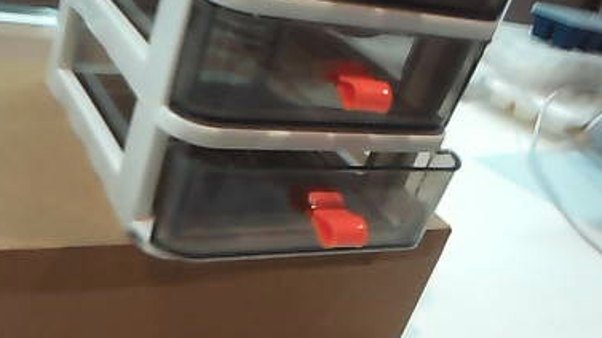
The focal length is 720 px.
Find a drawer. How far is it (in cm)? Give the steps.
Location: (224, 203)
Edge pixels: (303, 250), (307, 152)
Apparent size = √((307 - 303)² + (250 - 152)²) = 98 px
True size ≈ 4.1 cm
Depth = focal length · true size / apparent size = 720 · 4.1 / 98 = 30.1 cm
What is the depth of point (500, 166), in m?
0.698
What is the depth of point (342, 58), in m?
0.274
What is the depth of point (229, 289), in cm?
30.8
